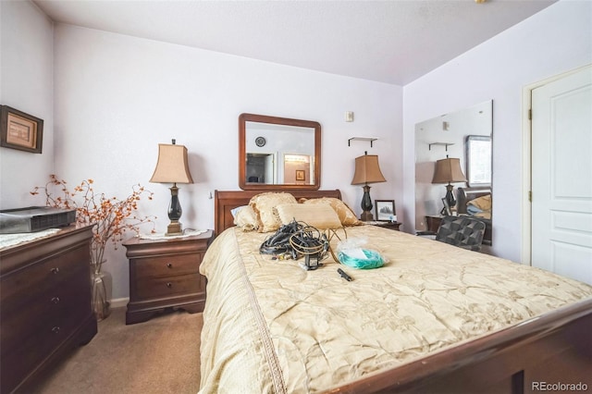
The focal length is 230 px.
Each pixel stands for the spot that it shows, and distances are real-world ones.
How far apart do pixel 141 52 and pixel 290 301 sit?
2773 millimetres

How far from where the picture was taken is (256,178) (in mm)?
2656

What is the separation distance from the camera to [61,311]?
1420 millimetres

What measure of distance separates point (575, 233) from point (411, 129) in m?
1.99

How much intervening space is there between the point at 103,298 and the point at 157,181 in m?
1.13

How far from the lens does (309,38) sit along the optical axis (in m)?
2.28

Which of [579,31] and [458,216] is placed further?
[458,216]

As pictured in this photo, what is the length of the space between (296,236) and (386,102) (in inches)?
111

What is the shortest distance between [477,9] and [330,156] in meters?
1.82

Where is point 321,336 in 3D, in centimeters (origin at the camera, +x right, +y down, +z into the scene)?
(6, 35, 59)

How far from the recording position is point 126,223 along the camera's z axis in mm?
2270

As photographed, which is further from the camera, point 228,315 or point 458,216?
point 458,216

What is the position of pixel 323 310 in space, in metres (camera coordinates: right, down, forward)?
(0.08, 0.34, 0.70)

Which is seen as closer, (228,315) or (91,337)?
(228,315)

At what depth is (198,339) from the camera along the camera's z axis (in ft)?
5.71

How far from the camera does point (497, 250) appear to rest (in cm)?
230

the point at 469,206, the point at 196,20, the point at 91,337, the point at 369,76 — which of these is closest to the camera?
the point at 91,337

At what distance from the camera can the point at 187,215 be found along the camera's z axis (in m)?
2.45

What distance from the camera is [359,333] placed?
0.61 m

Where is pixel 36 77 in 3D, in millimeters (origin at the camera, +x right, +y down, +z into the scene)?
(-2072, -957, 1875)

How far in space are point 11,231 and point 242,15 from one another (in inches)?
85.1

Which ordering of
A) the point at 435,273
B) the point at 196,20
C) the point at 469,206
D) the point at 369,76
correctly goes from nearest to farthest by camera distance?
the point at 435,273
the point at 196,20
the point at 469,206
the point at 369,76

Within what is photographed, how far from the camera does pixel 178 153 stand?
2.16 metres
